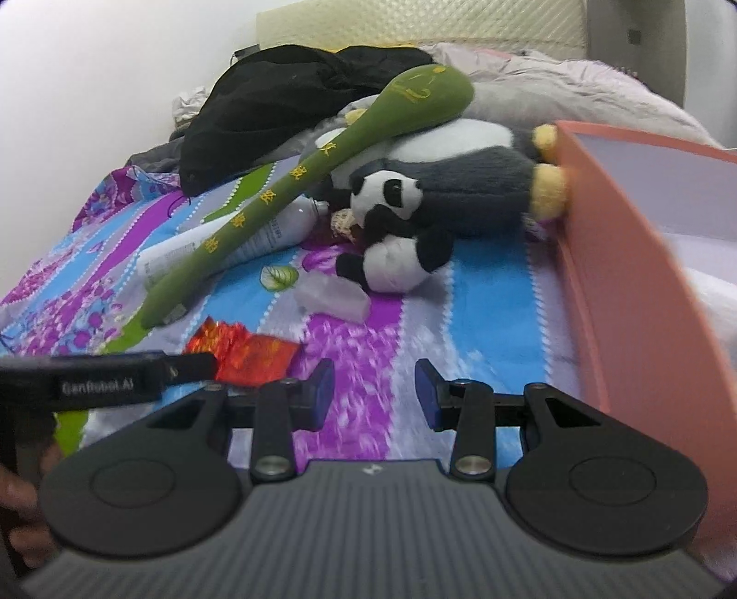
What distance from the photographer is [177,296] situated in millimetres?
308

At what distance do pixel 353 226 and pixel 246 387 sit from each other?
184 millimetres

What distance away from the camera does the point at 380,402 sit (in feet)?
0.674

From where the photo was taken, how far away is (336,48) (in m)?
1.515

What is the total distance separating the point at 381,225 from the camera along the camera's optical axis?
278 millimetres

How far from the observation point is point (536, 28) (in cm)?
126.9

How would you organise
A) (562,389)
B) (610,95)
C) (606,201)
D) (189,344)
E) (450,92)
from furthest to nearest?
(610,95)
(450,92)
(189,344)
(562,389)
(606,201)

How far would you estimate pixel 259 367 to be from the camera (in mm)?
234

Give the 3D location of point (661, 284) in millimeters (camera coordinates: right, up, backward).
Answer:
(117, 0, -103)

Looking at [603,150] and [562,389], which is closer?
[562,389]

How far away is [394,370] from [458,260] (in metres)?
0.141

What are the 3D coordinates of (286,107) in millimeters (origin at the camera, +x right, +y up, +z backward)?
(-153, 308, -521)

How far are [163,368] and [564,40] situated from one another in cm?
208.9

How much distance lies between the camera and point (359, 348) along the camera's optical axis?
24.5 cm

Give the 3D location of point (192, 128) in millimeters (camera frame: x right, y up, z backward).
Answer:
(-370, 317, -569)

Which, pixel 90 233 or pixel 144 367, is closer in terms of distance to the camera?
pixel 144 367

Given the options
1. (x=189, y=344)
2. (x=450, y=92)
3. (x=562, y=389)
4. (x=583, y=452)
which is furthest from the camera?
(x=450, y=92)

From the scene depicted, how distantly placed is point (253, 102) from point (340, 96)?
0.506ft

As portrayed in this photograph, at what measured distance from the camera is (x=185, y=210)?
0.486 m

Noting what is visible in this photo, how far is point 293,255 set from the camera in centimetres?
35.5

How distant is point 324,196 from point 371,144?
0.258ft

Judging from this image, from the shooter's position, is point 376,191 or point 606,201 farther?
point 376,191

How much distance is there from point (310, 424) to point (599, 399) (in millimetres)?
159
